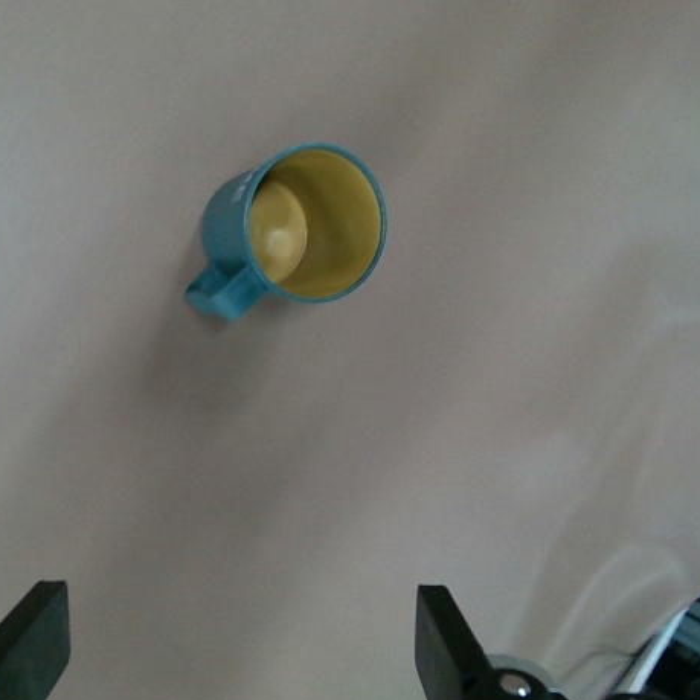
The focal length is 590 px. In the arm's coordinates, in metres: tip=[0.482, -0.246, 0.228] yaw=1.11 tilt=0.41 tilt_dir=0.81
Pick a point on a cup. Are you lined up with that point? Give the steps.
Cup: pixel (299, 229)
Where the gripper would land: (124, 403)
Error right in the picture ≈ 0.125 m
Error up in the picture ≈ 0.108 m
Picture right, in the arm's axes = (cos(yaw), sin(yaw)) = (cos(1.11), sin(1.11)) = (0.445, 0.896)
Picture up, in the arm's axes = (-sin(yaw), cos(yaw)) = (-0.896, 0.445)
Move = error right * picture right + error up * picture up = 0.125 * (0.445, 0.896) + 0.108 * (-0.896, 0.445) = (-0.041, 0.160) m
Target = tip + move = (0.482, -0.246) + (-0.041, 0.160) = (0.441, -0.086) m
Length of the move = sqrt((-0.041)^2 + 0.160^2) = 0.165 m
Lined up (within 0.02 m)? 0.165 >= 0.02, so no
